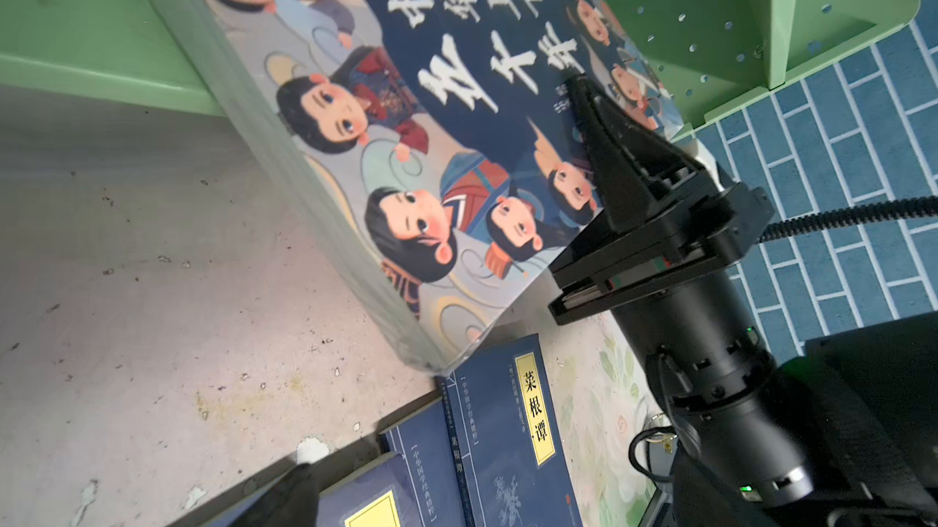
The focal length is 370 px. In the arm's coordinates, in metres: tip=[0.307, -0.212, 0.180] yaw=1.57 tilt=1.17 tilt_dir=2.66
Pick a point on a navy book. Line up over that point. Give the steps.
Navy book: pixel (506, 430)
Going straight down, the gripper lands at: (248, 478)
Error right in the picture ≈ 0.183 m
Error up in the picture ≈ 0.031 m
Picture right, in the arm's axes = (cos(yaw), sin(yaw)) = (cos(1.57), sin(1.57)) = (0.001, 1.000)
Picture up, in the arm's axes = (-sin(yaw), cos(yaw)) = (-1.000, 0.001)
Move = error right × picture right + error up × picture up = 0.183 × (0.001, 1.000) + 0.031 × (-1.000, 0.001) = (-0.031, 0.183) m
Goal = tip + move = (0.307, -0.212) + (-0.031, 0.183) = (0.276, -0.029) m
Distance to move = √((-0.031)² + 0.183²) = 0.186 m
Lined up to begin with (within 0.02 m)? 0.186 ≥ 0.02, so no
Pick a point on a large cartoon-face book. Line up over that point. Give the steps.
Large cartoon-face book: pixel (411, 24)
Going straight down, the gripper lands at: (248, 478)
Error right in the picture ≈ -0.041 m, after correcting for the viewing angle (in raw pixels, the point is right of the landing spot)
Error up in the picture ≈ 0.130 m
Picture right, in the arm's axes = (cos(yaw), sin(yaw)) = (cos(1.57), sin(1.57)) = (0.001, 1.000)
Picture up, in the arm's axes = (-sin(yaw), cos(yaw)) = (-1.000, 0.001)
Move = error right × picture right + error up × picture up = -0.041 × (0.001, 1.000) + 0.130 × (-1.000, 0.001) = (-0.130, -0.041) m
Goal = tip + move = (0.307, -0.212) + (-0.130, -0.041) = (0.177, -0.253) m
Distance to move = √((-0.130)² + (-0.041)²) = 0.136 m
Lined up to begin with (within 0.02 m)? 0.136 ≥ 0.02, so no
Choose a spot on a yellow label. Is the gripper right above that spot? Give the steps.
Yellow label: pixel (528, 375)
Going straight down, the gripper lands at: (248, 478)
Error right in the picture ≈ 0.214 m
Error up in the picture ≈ 0.078 m
Picture right, in the arm's axes = (cos(yaw), sin(yaw)) = (cos(1.57), sin(1.57)) = (0.001, 1.000)
Picture up, in the arm's axes = (-sin(yaw), cos(yaw)) = (-1.000, 0.001)
Move = error right × picture right + error up × picture up = 0.214 × (0.001, 1.000) + 0.078 × (-1.000, 0.001) = (-0.078, 0.214) m
Goal = tip + move = (0.307, -0.212) + (-0.078, 0.214) = (0.229, 0.002) m
Distance to move = √((-0.078)² + 0.214²) = 0.228 m
Lined up (within 0.02 m)? 0.228 ≥ 0.02, so no
